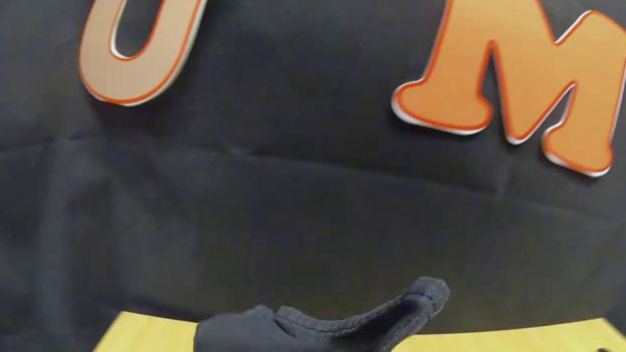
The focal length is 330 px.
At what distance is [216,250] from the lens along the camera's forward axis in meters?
0.449

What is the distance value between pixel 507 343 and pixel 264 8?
0.802 meters

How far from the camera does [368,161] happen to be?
1.217ft

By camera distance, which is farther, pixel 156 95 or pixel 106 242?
pixel 106 242

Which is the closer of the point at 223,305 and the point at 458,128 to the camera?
the point at 458,128

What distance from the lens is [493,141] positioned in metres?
0.360

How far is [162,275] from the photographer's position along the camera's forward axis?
1.572ft

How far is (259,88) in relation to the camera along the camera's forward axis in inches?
13.54

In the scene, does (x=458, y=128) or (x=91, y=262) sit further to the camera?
(x=91, y=262)

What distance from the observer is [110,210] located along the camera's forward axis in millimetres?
434

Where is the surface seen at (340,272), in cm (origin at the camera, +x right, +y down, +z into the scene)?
(4.0, 16.2, 45.2)

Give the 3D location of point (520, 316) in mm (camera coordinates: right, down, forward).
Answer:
(441, 315, 505)

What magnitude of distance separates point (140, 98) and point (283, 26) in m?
0.198

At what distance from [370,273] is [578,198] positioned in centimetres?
37.9

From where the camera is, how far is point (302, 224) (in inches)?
16.36

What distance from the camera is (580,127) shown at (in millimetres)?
334

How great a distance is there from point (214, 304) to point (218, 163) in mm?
296

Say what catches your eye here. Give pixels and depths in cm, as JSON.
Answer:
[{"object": "black cloth wall", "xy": [305, 207], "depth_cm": 40.3}]
